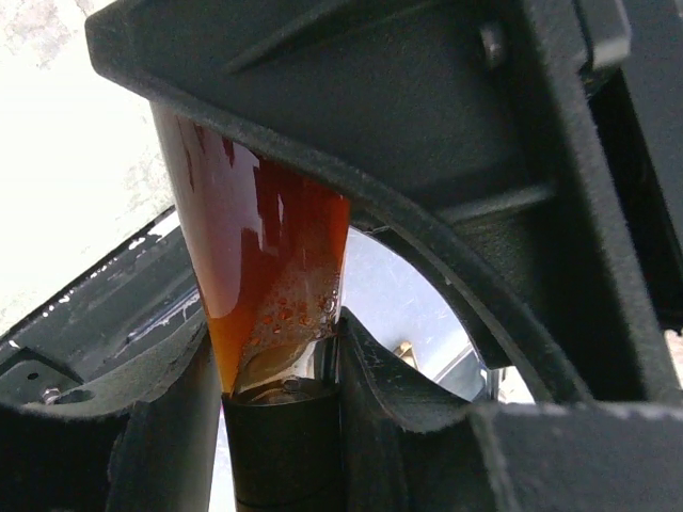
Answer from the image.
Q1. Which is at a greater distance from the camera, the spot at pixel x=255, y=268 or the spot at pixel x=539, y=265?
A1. the spot at pixel x=255, y=268

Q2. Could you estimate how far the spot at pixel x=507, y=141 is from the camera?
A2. 7.5 cm

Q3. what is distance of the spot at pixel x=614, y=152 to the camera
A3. 8.0 cm

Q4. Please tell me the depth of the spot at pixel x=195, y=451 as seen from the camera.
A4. 9.0 cm

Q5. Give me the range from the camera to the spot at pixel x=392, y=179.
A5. 7.6 cm

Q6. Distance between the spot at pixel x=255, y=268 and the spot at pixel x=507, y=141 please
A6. 5.8 cm

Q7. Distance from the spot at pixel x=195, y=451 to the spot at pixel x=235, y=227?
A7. 4.7 cm

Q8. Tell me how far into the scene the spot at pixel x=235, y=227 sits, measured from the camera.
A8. 10.1 cm

